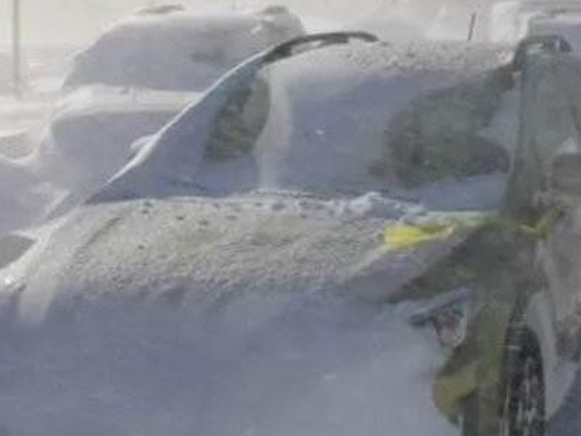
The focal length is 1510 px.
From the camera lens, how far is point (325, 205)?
16.4 feet

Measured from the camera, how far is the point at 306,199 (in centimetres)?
514

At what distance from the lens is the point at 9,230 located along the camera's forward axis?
408 inches

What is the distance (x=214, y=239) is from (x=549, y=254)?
1.20 metres

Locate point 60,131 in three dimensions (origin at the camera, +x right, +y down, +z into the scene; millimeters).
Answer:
(-1678, -643, 11370)

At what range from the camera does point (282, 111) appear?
580cm

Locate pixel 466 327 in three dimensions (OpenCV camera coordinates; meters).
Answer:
(0.50, 0.31, 4.34)

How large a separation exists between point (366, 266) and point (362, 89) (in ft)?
5.07

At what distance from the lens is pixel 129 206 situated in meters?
5.19

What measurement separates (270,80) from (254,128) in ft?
1.17

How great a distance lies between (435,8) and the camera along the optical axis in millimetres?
35054

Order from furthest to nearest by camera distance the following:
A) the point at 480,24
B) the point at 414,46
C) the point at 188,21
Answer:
1. the point at 480,24
2. the point at 188,21
3. the point at 414,46

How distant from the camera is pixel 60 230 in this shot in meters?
5.02

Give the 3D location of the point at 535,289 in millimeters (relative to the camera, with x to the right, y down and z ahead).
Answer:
(788, 233, 4843)

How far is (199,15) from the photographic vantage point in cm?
1358

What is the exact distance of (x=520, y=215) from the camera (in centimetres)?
505

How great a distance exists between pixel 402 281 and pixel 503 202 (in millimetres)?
832

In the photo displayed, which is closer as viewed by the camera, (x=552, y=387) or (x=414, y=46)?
(x=552, y=387)

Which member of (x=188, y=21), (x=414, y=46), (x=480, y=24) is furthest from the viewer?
(x=480, y=24)

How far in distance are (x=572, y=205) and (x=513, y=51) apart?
2.72 ft

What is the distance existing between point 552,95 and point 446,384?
216 cm

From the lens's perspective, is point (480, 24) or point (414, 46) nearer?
point (414, 46)
